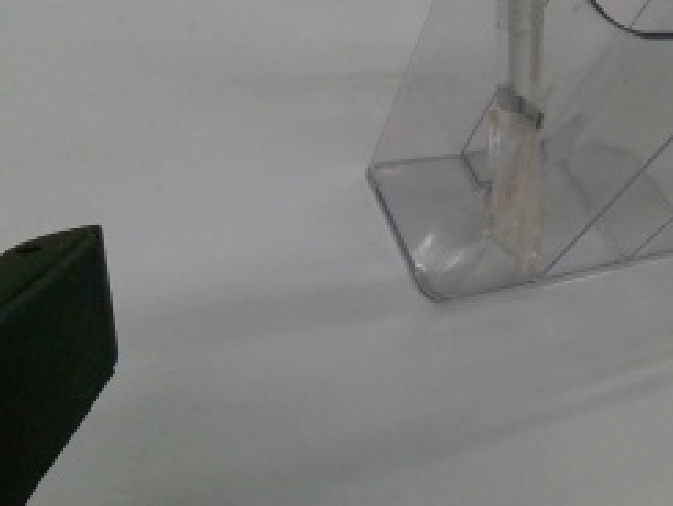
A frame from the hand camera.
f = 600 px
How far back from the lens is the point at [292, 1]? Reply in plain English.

Measured from the camera, the point at [292, 1] is 260 mm away.

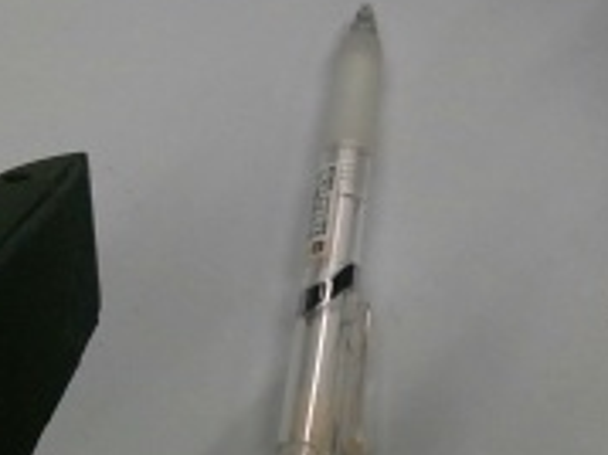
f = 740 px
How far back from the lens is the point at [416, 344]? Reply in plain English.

Measured from the camera, the point at [416, 344] is 150 mm away.

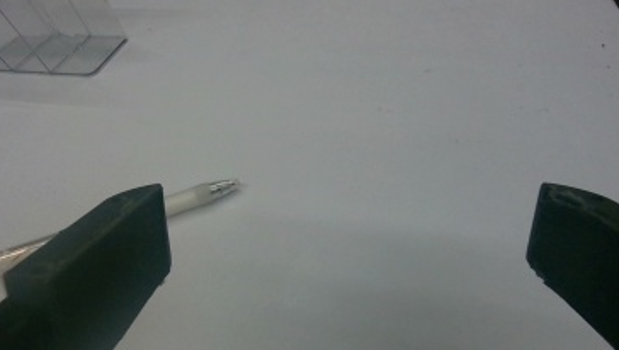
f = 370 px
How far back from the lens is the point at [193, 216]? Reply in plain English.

Measured from the camera, the point at [193, 216] is 200 mm away.

